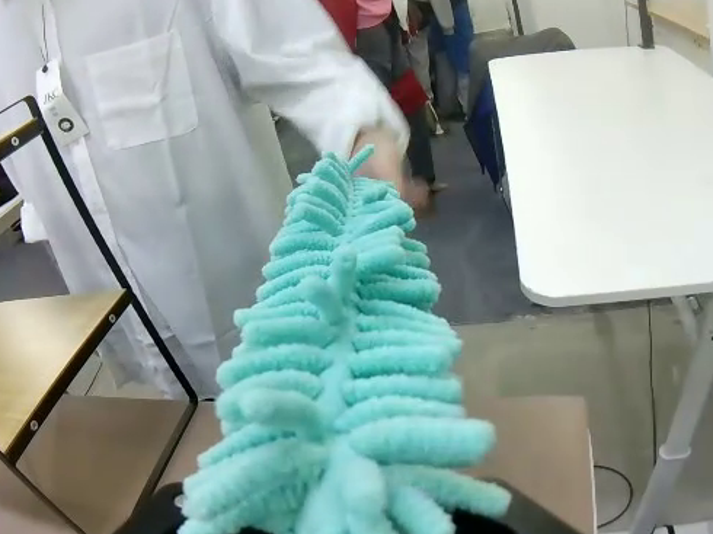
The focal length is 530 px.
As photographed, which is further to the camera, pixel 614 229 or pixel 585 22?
pixel 585 22

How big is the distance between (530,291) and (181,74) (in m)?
0.447

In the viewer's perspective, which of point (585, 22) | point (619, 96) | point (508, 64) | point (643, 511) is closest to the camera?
point (643, 511)

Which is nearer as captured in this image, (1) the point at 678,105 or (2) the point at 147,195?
(2) the point at 147,195

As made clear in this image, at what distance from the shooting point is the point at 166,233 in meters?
0.584

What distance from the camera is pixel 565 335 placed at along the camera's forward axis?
1513 millimetres

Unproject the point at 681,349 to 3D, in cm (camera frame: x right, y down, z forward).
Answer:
(96.8, 23.7, 133.6)

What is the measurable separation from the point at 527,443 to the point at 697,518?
2.967 ft

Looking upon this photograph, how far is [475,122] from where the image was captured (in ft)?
6.614

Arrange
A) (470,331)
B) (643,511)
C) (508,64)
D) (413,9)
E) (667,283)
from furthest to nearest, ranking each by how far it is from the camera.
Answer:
(413,9)
(470,331)
(508,64)
(643,511)
(667,283)

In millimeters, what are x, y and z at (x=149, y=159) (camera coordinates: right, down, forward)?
(-229, -121, 543)

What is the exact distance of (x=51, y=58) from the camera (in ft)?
1.607

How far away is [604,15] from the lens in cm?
280.1

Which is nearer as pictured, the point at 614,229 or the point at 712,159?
the point at 614,229

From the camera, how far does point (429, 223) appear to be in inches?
86.83

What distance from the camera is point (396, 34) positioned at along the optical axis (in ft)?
6.746

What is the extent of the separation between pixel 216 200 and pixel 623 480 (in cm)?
111.1

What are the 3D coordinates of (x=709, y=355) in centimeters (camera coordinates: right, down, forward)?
(51.3, 12.3, 63.2)

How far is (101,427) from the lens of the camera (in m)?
0.546

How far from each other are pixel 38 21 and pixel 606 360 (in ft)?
4.993

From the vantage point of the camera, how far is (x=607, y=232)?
2.029ft

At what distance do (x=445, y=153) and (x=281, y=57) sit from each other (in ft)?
7.781

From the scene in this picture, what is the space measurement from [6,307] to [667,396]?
1473mm
